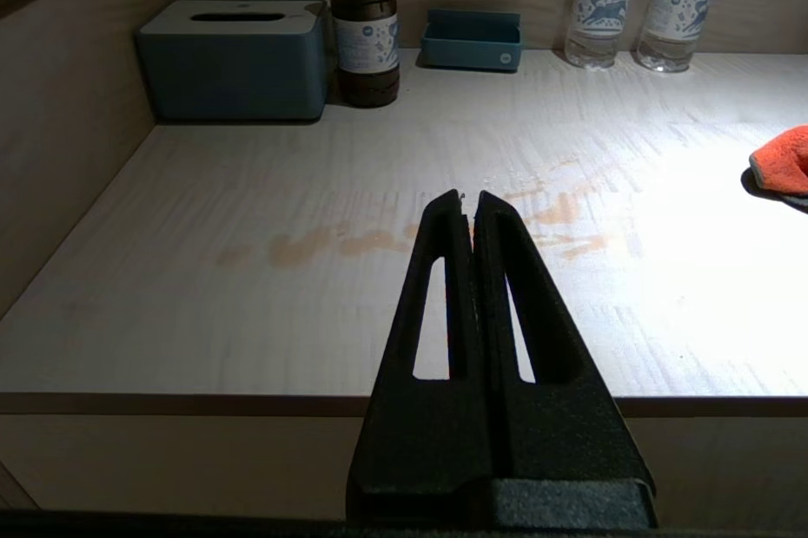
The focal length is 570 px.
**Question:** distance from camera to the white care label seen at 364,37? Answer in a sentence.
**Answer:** In this image, the depth of the white care label seen at 364,37 is roughly 53 centimeters.

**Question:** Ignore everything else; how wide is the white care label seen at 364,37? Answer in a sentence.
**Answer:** From the image, the width of the white care label seen at 364,37 is estimated at 6 centimeters.

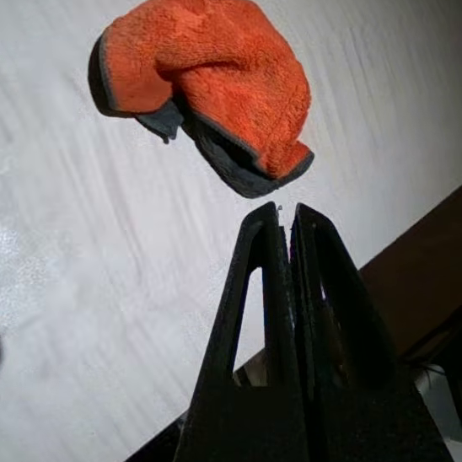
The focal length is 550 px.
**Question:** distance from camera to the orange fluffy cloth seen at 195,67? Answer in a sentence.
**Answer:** In this image, the depth of the orange fluffy cloth seen at 195,67 is roughly 36 centimeters.

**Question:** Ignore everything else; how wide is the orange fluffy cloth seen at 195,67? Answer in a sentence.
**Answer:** From the image, the width of the orange fluffy cloth seen at 195,67 is estimated at 10 centimeters.

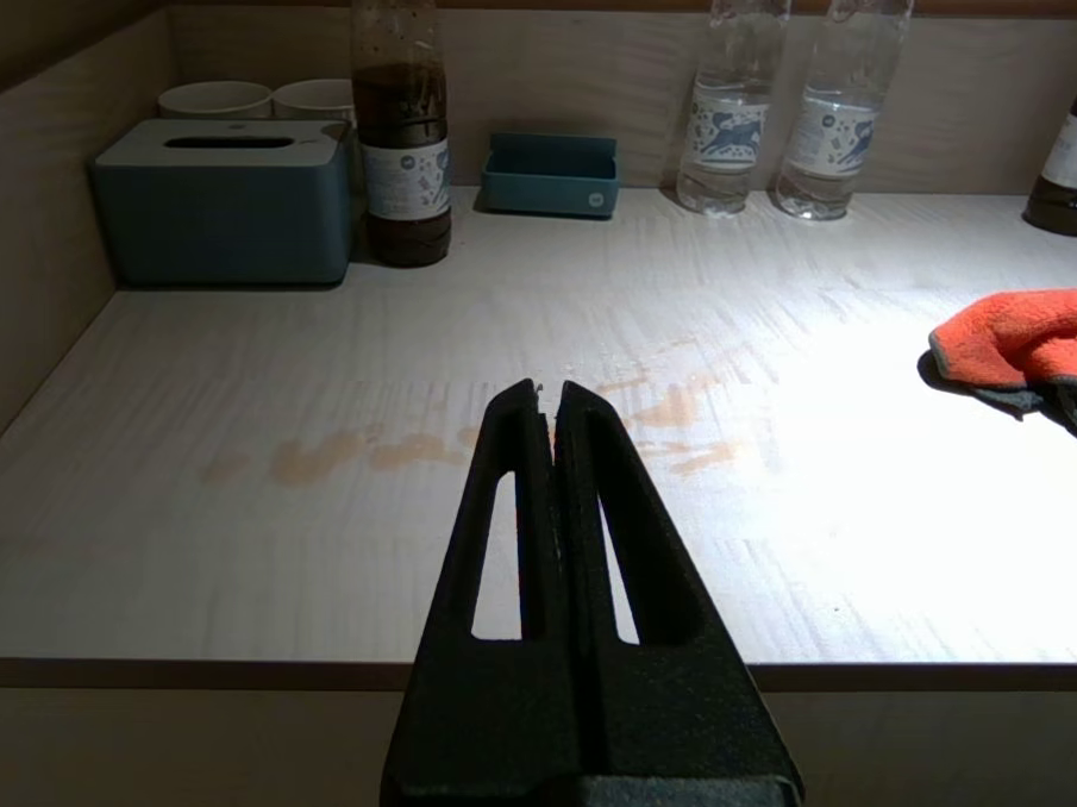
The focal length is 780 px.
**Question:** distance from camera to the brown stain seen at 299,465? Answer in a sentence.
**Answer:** In this image, the depth of the brown stain seen at 299,465 is roughly 41 centimeters.

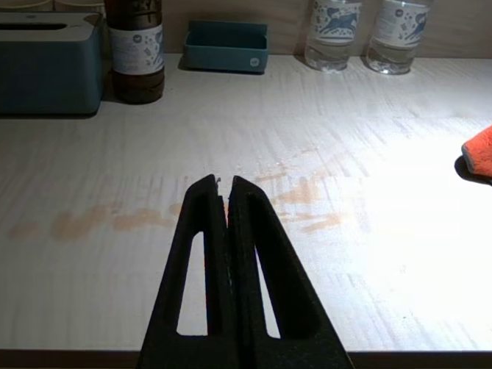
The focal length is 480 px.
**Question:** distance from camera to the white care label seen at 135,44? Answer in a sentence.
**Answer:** In this image, the depth of the white care label seen at 135,44 is roughly 53 centimeters.

